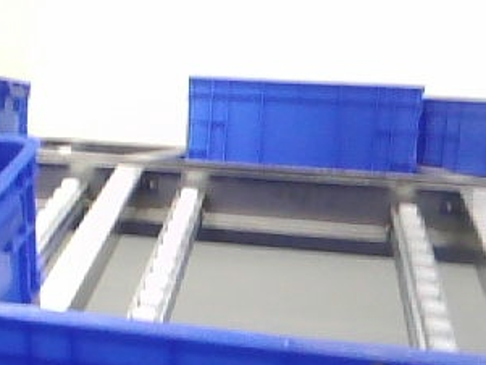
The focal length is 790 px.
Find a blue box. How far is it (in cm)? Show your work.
Location: (270, 123)
Opposite edges: (190, 120), (417, 130)
Size in pixels = sqrt((417 - 190)**2 + (130 - 120)**2) = 227 px
Real size ~ 41.2 cm
Depth = focal length * real size / size in pixels = 790 * 41.2 / 227 = 143.4 cm
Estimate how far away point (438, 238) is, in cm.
110.8
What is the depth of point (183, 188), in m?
1.156
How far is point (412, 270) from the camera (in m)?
0.931
